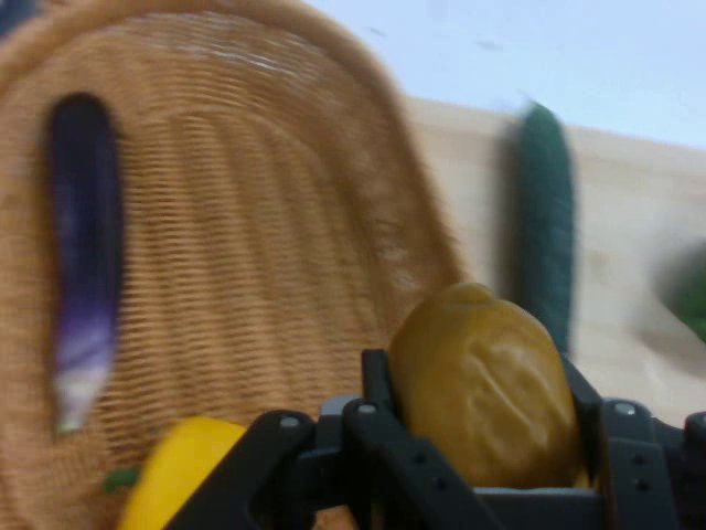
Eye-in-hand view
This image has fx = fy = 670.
Give the depth of the vegetable seen at 82,135 relative to the camera.
a: 0.193 meters
b: 0.049 meters
c: 0.097 meters
d: 0.386 meters
d
What's the 3D distance the vegetable seen at 82,135 to the brownish-yellow potato seen at 477,372?
a: 0.496 meters
b: 0.317 meters
c: 0.777 meters
d: 1.216 meters
b
how long the vegetable seen at 82,135 in real life
a: 0.371 meters
b: 0.181 meters
b
